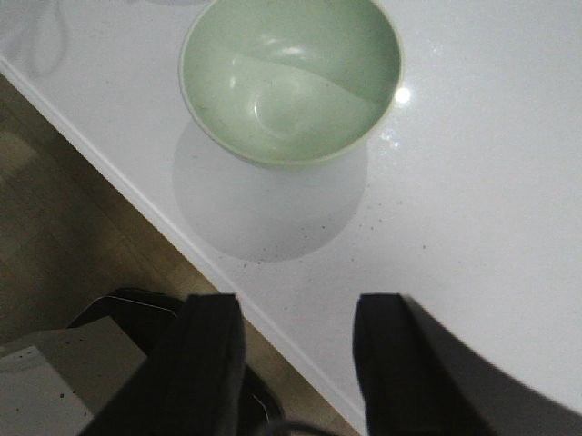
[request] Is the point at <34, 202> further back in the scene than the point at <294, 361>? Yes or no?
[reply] Yes.
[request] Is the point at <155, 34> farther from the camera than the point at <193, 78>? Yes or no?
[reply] Yes.
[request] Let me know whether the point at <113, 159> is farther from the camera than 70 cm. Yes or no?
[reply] No.
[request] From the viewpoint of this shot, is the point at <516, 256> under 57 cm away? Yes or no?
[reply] Yes.
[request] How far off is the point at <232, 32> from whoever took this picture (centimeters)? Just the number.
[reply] 29.7
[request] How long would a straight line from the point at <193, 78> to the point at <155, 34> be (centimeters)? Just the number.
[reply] 10.4
